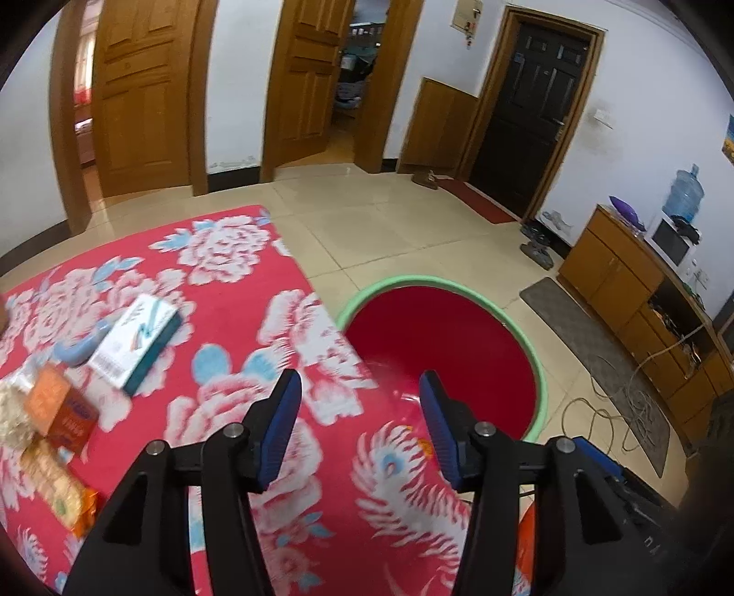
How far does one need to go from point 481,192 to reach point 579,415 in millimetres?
2234

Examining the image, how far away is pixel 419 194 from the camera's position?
1.963 m

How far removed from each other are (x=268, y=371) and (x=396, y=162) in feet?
7.691

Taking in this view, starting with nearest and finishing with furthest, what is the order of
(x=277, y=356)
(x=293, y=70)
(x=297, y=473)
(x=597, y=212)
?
(x=297, y=473), (x=277, y=356), (x=597, y=212), (x=293, y=70)

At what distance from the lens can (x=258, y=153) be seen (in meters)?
1.490

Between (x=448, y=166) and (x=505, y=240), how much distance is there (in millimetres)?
1140

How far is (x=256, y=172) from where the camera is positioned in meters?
1.571

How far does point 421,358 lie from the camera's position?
438 millimetres

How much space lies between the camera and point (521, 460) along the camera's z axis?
0.203 ft

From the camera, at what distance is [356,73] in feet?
9.432

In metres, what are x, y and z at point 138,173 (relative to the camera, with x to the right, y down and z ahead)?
(-1.503, -0.868, 1.281)

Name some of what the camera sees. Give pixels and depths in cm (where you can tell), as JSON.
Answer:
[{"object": "water jug", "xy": [683, 193]}, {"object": "dark door", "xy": [527, 106], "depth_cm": 172.5}, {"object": "wooden cabinet", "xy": [610, 271]}, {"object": "grey mat", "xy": [596, 361], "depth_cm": 106.8}, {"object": "tiled floor", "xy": [390, 229], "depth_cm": 150.3}]

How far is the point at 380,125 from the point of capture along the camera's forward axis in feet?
6.002

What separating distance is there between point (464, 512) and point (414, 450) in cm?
6.2

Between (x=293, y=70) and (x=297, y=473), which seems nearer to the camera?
(x=297, y=473)

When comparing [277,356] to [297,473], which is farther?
[277,356]

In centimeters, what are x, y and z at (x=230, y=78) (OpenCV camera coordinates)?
(-71.9, -121.5, 102.9)

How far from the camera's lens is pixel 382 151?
2.014m
